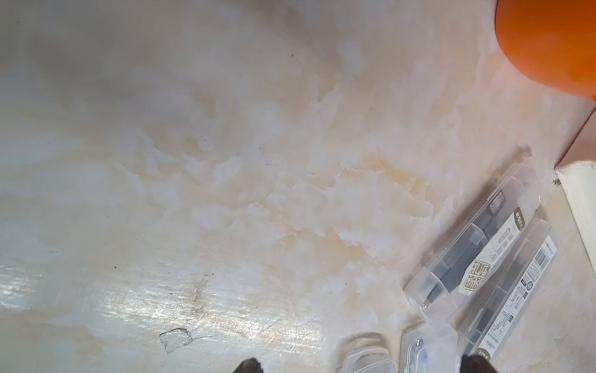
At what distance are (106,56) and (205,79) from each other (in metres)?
0.033

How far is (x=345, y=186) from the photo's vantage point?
0.184 metres

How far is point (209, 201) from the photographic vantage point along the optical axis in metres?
0.162

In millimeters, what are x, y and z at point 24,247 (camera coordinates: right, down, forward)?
(-99, 21, 144)

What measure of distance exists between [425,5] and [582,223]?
0.262 meters

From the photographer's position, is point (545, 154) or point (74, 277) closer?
point (74, 277)

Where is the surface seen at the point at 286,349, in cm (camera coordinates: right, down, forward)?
(-0.5, 8.9, 19.7)

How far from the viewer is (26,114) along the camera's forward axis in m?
0.134

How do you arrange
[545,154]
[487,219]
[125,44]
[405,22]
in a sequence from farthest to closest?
[545,154]
[487,219]
[405,22]
[125,44]

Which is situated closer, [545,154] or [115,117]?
[115,117]

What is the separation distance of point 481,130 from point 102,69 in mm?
207

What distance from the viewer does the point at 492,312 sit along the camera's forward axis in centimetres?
23.9

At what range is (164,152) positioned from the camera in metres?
0.151

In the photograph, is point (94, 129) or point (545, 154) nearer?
point (94, 129)

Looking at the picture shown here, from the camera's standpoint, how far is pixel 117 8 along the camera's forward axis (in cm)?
13.4

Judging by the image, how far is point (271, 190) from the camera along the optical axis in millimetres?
171

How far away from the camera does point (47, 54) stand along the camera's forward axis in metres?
0.132

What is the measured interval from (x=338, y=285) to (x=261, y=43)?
0.425 ft

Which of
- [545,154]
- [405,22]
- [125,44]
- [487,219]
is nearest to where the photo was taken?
[125,44]

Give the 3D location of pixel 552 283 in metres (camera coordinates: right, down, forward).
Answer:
(0.255, 0.091, 0.293)

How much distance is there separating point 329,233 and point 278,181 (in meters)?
0.042

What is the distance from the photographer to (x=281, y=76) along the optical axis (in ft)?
0.519
